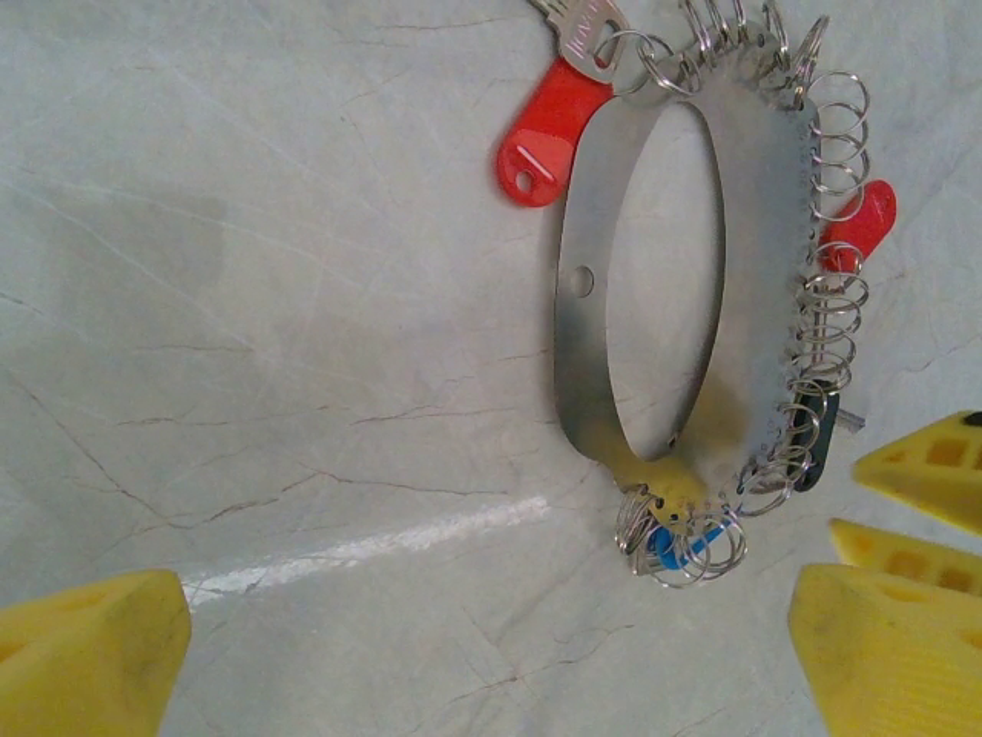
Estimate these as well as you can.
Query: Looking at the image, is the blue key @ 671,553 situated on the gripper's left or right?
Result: right
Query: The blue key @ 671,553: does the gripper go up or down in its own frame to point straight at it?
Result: down
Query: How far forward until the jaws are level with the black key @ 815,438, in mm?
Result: ~146 mm
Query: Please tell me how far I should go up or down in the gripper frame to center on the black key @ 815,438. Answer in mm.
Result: down 64 mm
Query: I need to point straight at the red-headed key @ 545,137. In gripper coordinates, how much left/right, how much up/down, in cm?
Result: right 1.7 cm, then up 5.7 cm
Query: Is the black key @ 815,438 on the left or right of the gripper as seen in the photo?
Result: right
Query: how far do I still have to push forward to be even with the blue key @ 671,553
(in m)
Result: ~0.103 m
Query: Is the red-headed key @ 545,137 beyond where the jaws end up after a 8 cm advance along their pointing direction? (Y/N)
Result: Y
